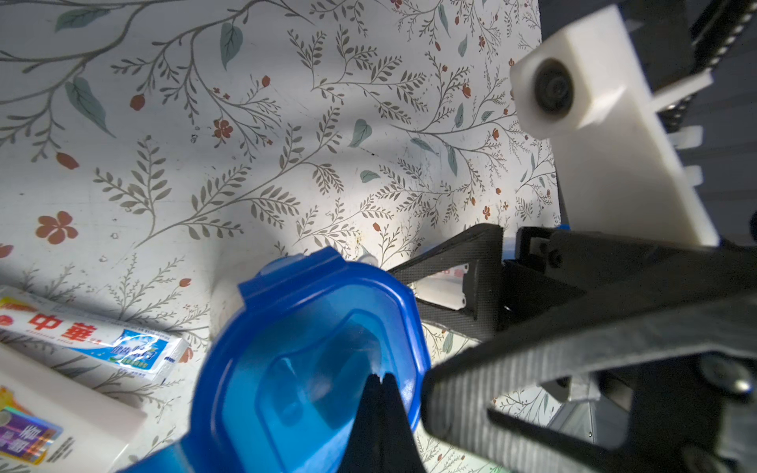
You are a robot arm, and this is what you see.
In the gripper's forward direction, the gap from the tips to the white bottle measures 0.018 m.
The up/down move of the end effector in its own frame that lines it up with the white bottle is 0.058 m down.
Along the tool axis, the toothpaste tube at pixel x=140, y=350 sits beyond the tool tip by 0.056 m.
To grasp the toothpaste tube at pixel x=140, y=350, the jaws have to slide left.
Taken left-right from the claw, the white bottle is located 0.162 m left.
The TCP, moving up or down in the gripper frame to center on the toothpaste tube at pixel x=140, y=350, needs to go 0.047 m down.
